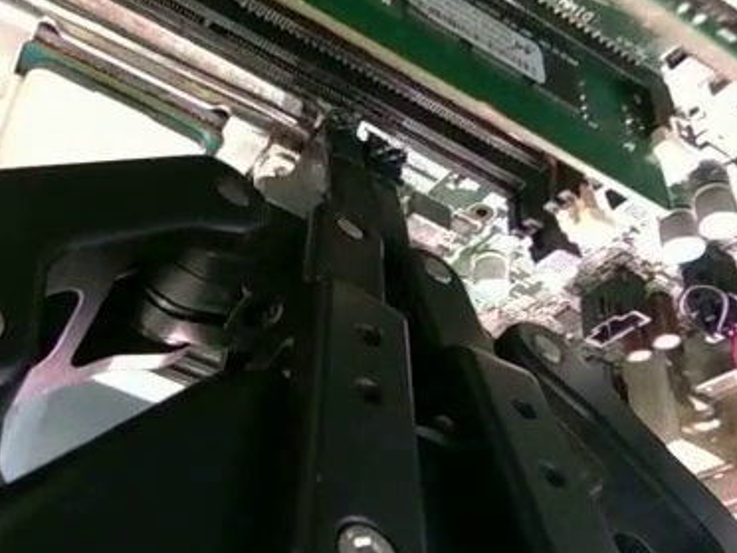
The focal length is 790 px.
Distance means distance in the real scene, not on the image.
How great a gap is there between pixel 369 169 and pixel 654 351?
9.1 cm

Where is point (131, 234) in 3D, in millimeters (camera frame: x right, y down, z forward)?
(-29, -5, 93)

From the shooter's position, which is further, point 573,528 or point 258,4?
point 258,4

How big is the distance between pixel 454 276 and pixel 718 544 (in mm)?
52

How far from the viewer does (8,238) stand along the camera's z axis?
0.264 feet

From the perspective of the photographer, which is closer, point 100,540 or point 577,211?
point 100,540

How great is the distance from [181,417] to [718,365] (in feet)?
0.503

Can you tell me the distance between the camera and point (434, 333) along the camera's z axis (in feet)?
0.355

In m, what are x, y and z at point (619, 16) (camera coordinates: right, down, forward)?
(0.042, -0.044, 0.134)

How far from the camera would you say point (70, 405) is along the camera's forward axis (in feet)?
0.752

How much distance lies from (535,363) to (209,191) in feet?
0.173

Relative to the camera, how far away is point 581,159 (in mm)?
118

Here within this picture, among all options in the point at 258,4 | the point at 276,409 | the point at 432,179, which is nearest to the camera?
the point at 276,409

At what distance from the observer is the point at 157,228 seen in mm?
97

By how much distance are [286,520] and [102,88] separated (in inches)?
4.27

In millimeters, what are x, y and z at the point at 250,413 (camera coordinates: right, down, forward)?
(-12, 14, 82)

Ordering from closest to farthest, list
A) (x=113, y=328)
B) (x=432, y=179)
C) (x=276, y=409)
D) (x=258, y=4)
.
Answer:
(x=276, y=409), (x=113, y=328), (x=258, y=4), (x=432, y=179)

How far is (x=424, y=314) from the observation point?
4.42 inches

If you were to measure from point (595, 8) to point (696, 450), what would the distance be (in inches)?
4.38

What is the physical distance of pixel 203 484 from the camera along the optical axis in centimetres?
7.1

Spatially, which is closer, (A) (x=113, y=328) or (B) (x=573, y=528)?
(B) (x=573, y=528)

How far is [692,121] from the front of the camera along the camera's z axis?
0.495ft

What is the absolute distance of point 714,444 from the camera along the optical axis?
196 mm
